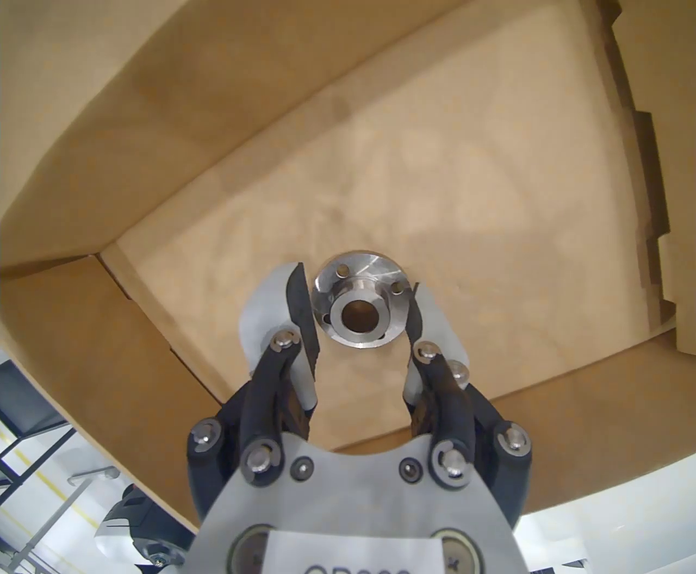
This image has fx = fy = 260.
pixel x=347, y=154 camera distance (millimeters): 124
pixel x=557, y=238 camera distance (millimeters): 130
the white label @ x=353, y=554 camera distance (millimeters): 47
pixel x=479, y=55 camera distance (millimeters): 105
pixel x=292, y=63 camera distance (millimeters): 89
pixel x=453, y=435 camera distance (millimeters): 66
